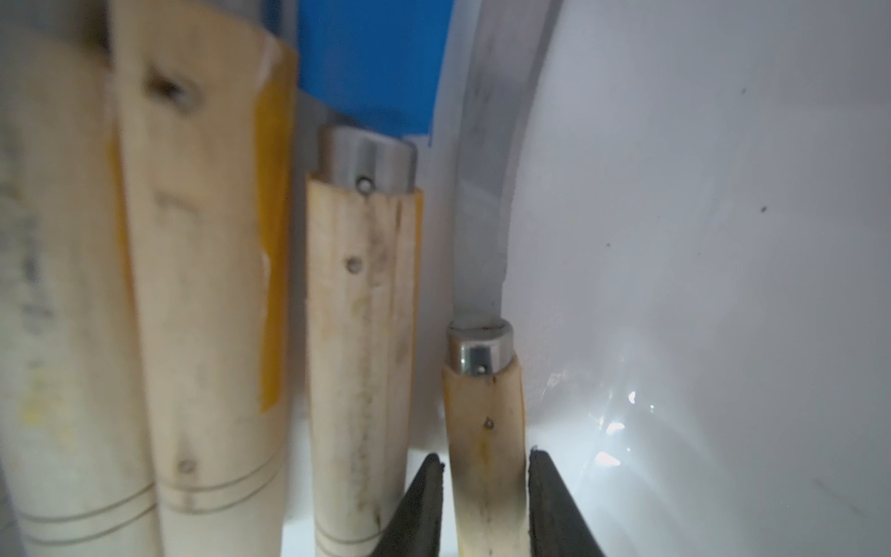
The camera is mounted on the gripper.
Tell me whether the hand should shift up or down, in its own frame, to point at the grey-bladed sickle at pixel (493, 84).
Up.
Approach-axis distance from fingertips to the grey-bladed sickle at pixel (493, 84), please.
1.9 cm.
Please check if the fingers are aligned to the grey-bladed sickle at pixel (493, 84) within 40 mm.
No.
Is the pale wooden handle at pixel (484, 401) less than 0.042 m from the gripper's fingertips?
Yes.
